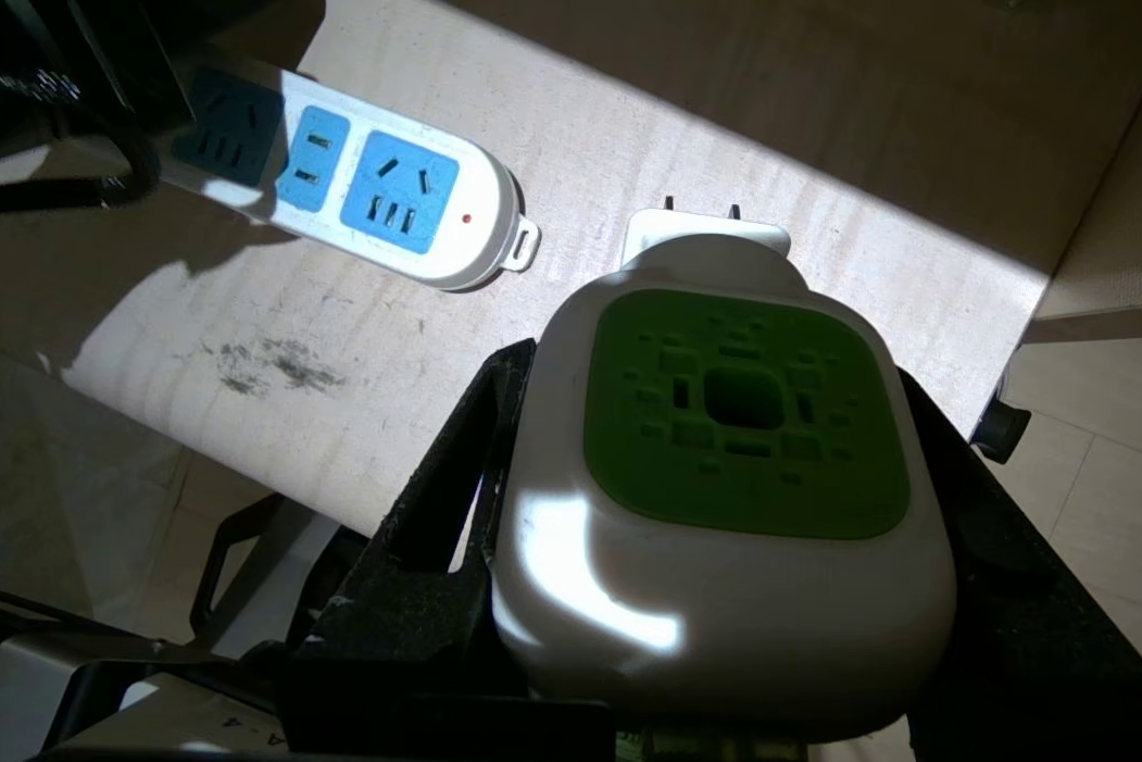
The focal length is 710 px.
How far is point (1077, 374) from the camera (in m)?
0.937
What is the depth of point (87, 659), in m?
0.440
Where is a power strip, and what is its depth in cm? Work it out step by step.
Position in the image: (314, 161)
Opposite edges: (323, 241), (375, 106)
Span in pixels = √((375 − 323)² + (241 − 106)²) = 145 px
Physical span ≈ 5.0 cm
Distance = focal length × physical span ÷ span in pixels = 710 × 5.0 ÷ 145 = 24.5 cm
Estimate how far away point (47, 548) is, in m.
1.098
